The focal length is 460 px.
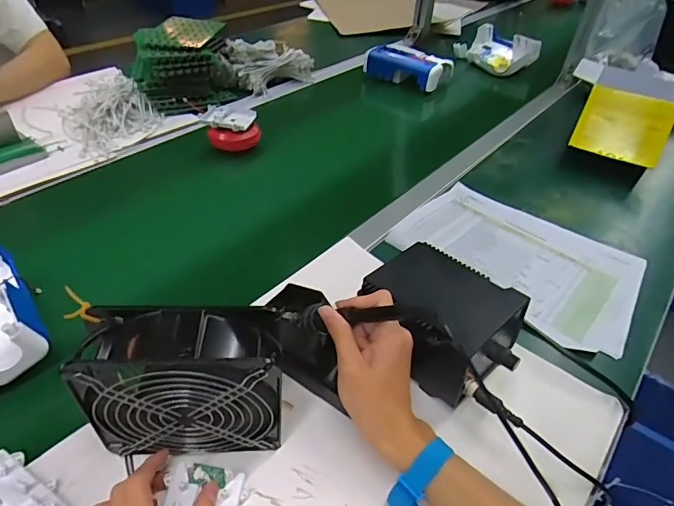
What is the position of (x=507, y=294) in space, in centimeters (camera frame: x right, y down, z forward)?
(17.7, 4.2, 47.4)

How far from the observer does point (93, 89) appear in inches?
36.16

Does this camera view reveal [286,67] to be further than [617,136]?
Yes

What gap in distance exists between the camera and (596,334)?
1.789 feet

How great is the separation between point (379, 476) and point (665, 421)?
89.5 centimetres

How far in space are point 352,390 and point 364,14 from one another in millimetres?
1289

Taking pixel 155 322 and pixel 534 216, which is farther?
pixel 534 216

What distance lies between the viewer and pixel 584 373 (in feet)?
1.593

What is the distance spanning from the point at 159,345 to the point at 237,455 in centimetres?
15.2

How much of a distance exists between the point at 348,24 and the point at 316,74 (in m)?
0.395

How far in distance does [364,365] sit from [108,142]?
0.632 meters

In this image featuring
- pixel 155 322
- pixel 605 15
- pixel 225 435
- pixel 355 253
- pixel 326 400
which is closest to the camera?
pixel 155 322

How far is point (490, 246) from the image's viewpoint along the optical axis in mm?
651

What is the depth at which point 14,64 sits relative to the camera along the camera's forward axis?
89.7 centimetres

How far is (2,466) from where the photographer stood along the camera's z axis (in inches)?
14.59

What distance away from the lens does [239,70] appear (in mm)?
955

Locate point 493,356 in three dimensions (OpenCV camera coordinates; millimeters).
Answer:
(158, 104, 462)

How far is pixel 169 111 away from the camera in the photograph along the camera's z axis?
86.6 cm

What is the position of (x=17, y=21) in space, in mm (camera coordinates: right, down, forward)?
(-644, -466, 922)

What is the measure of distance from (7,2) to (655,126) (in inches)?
48.80

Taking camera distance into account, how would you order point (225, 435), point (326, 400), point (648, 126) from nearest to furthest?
point (225, 435) → point (326, 400) → point (648, 126)

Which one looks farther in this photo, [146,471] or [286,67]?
[286,67]

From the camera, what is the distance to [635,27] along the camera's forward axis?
0.973 m
